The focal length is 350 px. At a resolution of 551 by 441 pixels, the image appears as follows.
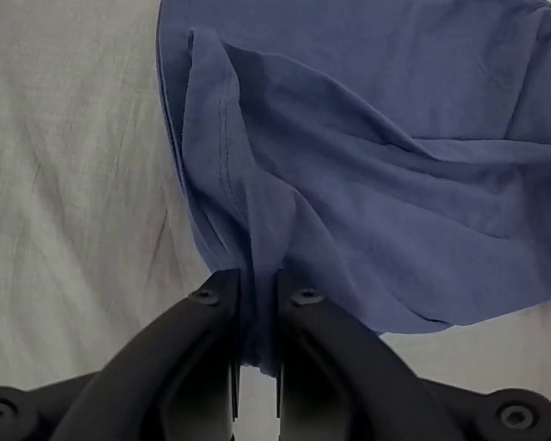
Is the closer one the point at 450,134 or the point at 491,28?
the point at 450,134

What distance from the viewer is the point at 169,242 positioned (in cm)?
18.0

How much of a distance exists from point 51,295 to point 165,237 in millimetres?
70

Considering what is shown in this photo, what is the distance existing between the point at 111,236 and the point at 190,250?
1.68 inches

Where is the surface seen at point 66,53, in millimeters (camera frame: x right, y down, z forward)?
(-149, -108, 197)

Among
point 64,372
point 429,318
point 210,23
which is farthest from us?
point 210,23

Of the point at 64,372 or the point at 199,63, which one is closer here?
the point at 64,372

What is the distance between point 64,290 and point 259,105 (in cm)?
14.9

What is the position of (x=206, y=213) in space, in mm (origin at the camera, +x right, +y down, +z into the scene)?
(-33, -2, 166)

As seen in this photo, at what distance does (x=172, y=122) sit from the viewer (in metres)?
0.19

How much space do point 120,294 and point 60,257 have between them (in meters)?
0.04

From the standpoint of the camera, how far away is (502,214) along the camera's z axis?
211 mm

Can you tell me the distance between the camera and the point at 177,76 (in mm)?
200

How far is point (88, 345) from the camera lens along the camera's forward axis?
159mm

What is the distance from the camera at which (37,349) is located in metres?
0.15

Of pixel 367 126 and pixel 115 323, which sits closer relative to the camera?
pixel 115 323

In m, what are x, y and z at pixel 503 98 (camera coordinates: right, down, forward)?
(0.189, -0.087, 0.238)

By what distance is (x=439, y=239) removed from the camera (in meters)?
0.20

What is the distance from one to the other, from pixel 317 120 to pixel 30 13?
0.24m

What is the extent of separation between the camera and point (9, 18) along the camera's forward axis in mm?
196

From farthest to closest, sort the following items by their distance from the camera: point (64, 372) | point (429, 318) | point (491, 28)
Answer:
point (491, 28) > point (429, 318) > point (64, 372)

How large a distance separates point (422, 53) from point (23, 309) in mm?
318

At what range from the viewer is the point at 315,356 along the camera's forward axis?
0.08 m
